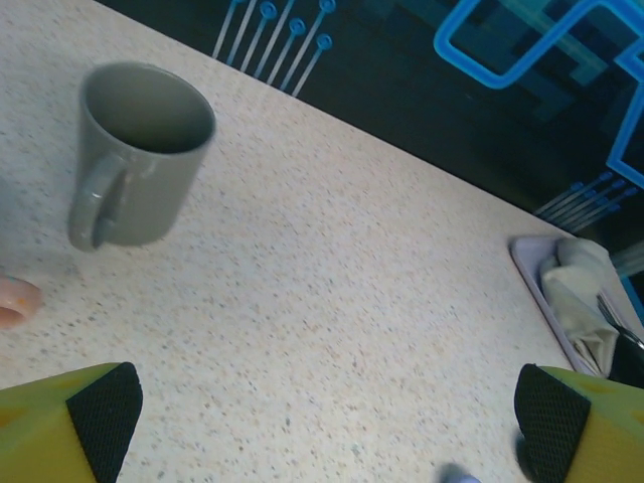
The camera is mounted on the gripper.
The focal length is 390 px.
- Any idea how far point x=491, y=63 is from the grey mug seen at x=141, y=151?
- About 45.6 cm
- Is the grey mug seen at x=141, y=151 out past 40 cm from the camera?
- No
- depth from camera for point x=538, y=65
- About 49.7 cm
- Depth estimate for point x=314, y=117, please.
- About 53.0 cm
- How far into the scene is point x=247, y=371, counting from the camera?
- About 30.7 cm
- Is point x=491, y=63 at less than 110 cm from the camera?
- Yes
